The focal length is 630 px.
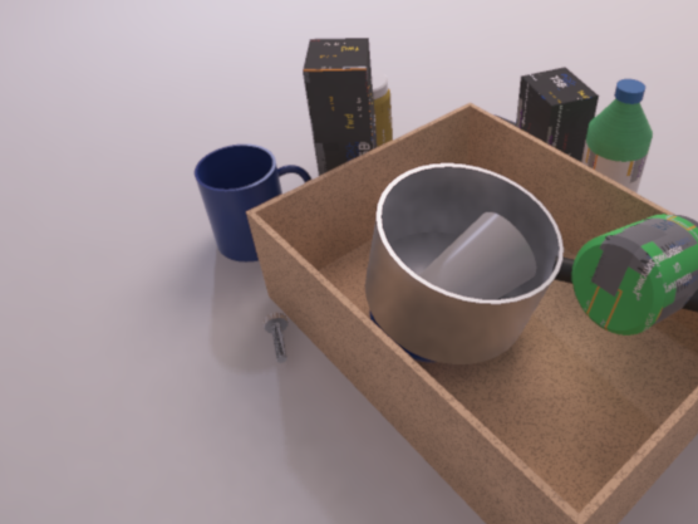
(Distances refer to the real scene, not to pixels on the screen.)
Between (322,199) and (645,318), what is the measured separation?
1.115 feet

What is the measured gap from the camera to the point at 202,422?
1.967ft

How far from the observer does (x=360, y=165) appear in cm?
67.0

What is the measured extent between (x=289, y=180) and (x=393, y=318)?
1.151ft

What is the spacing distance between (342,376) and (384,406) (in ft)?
0.223

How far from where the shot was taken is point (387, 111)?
802 millimetres

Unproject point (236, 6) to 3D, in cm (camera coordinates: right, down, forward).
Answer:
(-22.0, -50.5, 127.1)

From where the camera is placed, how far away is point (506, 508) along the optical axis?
0.453 metres

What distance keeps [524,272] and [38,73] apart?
3.052 ft

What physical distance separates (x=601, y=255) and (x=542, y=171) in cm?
20.4

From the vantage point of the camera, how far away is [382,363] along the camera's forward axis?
51.8cm

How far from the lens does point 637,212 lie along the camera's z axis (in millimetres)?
592

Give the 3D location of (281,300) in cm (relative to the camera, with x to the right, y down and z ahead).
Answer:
(-6.8, 4.0, 66.9)

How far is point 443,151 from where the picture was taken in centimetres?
74.1

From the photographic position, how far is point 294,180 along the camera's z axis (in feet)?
2.785

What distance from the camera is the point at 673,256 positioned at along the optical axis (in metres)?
0.479

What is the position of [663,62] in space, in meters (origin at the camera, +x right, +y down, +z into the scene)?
(0.532, -0.339, 1.001)
